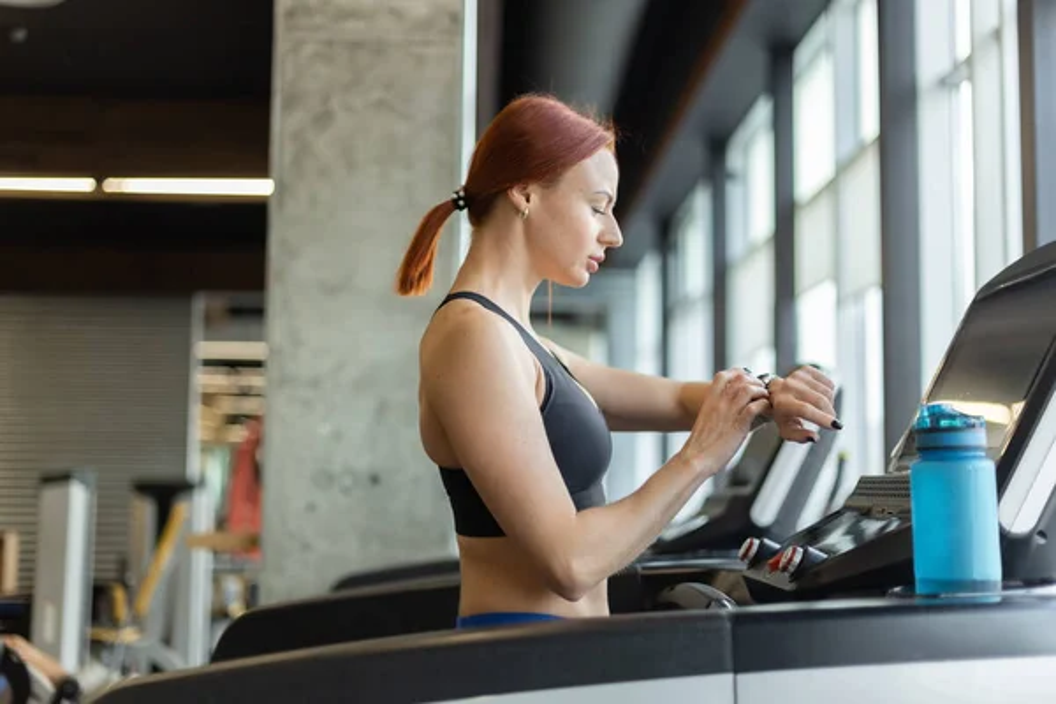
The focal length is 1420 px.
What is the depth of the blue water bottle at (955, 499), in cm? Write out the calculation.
Edge pixels: (948, 403), (958, 594)
Physical span: about 18.0 cm
Apparent span = sqrt((958 - 948)^2 + (594 - 403)^2) = 191 px
Depth = focal length * physical span / apparent span = 1420 * 18.0 / 191 = 133.8 cm
